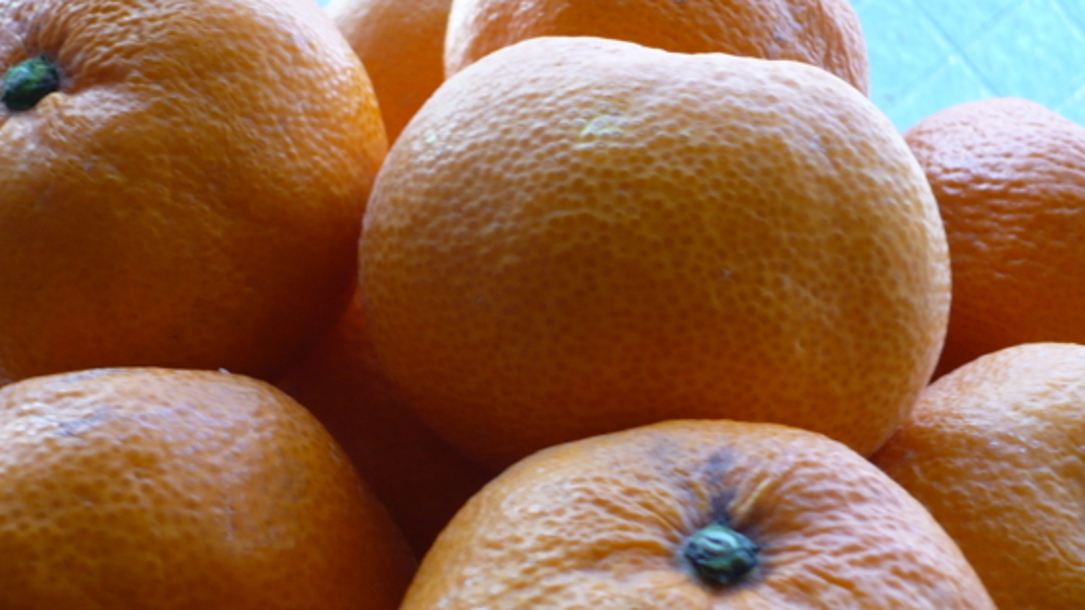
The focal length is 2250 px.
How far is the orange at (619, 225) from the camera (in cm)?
27.6
